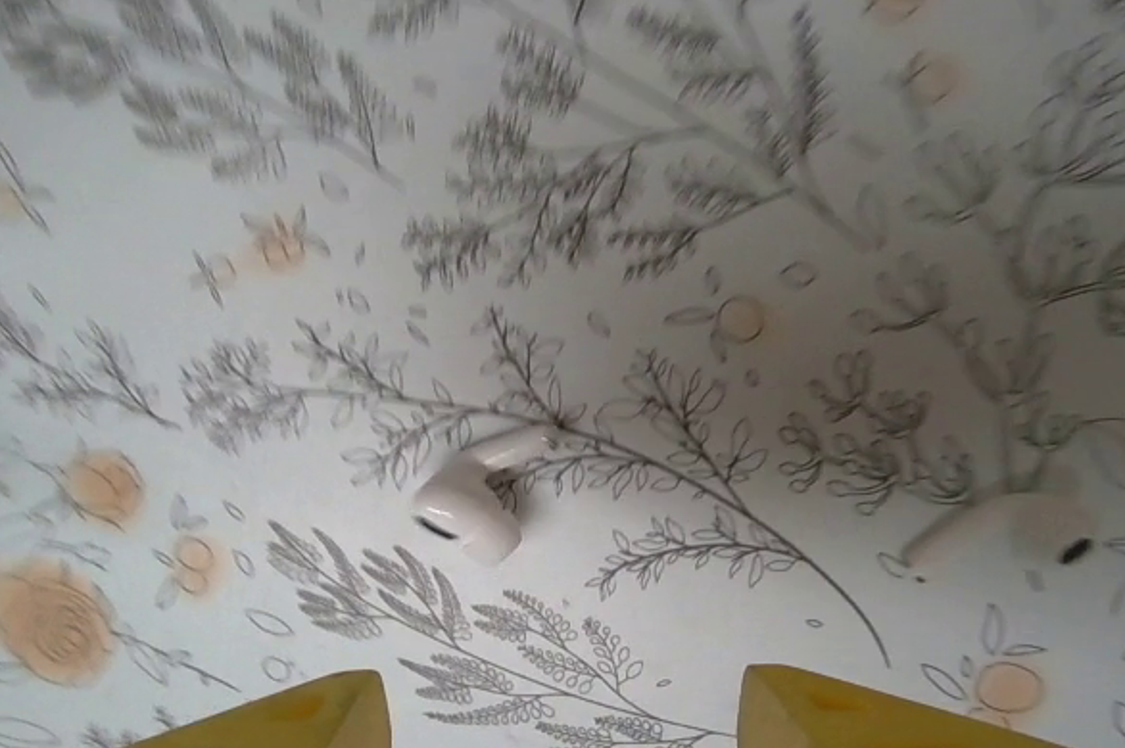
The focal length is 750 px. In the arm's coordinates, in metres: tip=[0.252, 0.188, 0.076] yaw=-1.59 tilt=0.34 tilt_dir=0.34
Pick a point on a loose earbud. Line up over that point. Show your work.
Loose earbud: pixel (469, 501)
Spot straight below the gripper: (598, 549)
Error right in the picture ≈ -0.026 m
Error up in the picture ≈ 0.011 m
Picture right, in the arm's axes = (cos(yaw), sin(yaw)) = (cos(-1.59), sin(-1.59)) = (-0.019, -1.000)
Picture up, in the arm's axes = (-sin(yaw), cos(yaw)) = (1.000, -0.019)
Move = error right × picture right + error up × picture up = -0.026 × (-0.019, -1.000) + 0.011 × (1.000, -0.019) = (0.011, 0.026) m
New position = tip + move = (0.252, 0.188) + (0.011, 0.026) = (0.263, 0.214) m
Distance to move = √(0.011² + 0.026²) = 0.028 m
Lined up before the move (within 0.02 m)? 0.028 ≥ 0.02, so no
